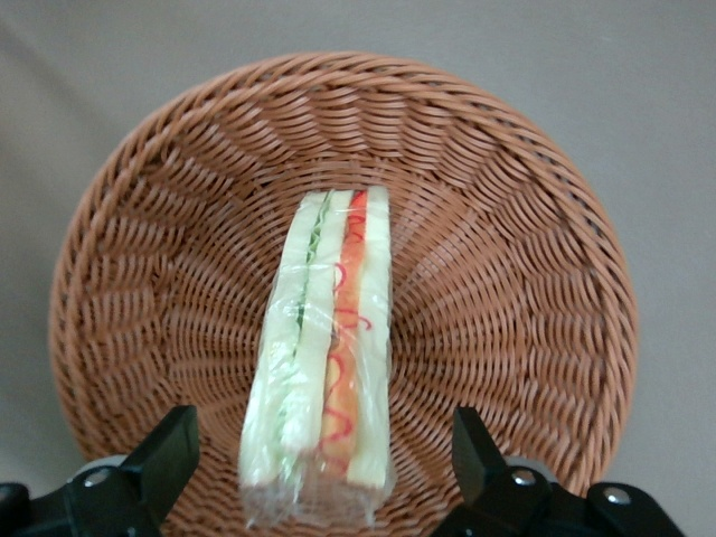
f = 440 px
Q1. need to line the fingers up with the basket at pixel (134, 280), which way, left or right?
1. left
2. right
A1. 1

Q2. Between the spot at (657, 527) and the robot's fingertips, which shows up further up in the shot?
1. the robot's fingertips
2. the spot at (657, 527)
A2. 1

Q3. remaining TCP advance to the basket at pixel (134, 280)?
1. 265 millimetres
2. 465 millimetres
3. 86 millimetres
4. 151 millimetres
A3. 3

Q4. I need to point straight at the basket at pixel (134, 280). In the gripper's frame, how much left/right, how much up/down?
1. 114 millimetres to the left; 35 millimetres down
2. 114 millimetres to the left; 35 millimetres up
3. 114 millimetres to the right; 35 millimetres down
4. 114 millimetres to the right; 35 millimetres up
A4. 2

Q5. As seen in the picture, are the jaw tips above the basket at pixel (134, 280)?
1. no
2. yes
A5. 1

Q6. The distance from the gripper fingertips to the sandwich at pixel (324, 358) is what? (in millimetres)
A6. 21 millimetres.

